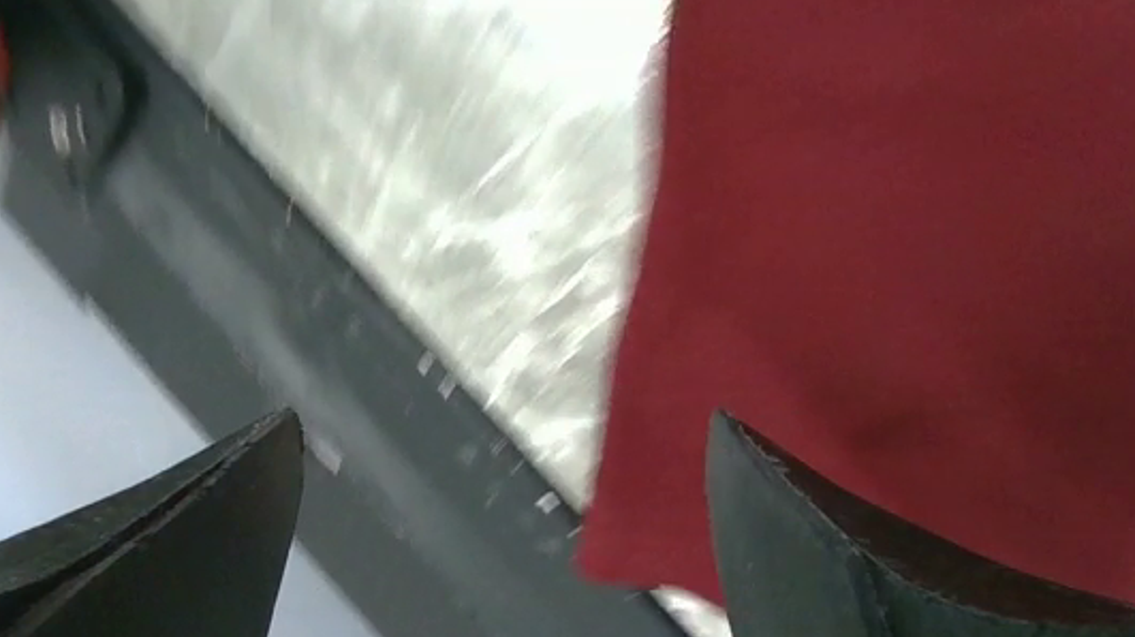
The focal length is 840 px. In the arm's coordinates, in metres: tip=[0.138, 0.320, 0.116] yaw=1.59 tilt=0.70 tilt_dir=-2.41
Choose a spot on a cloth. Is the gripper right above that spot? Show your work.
Cloth: pixel (920, 257)
Spot straight below the gripper: (691, 283)
Error right in the picture ≈ 0.055 m
Error up in the picture ≈ 0.014 m
Picture right, in the arm's axes = (cos(yaw), sin(yaw)) = (cos(1.59), sin(1.59)) = (-0.019, 1.000)
Picture up, in the arm's axes = (-sin(yaw), cos(yaw)) = (-1.000, -0.019)
Move = error right × picture right + error up × picture up = 0.055 × (-0.019, 1.000) + 0.014 × (-1.000, -0.019) = (-0.015, 0.055) m
Target = tip + move = (0.138, 0.320) + (-0.015, 0.055) = (0.123, 0.375) m
Distance to move = √((-0.015)² + 0.055²) = 0.057 m
Lined up (within 0.02 m)? 0.057 ≥ 0.02, so no
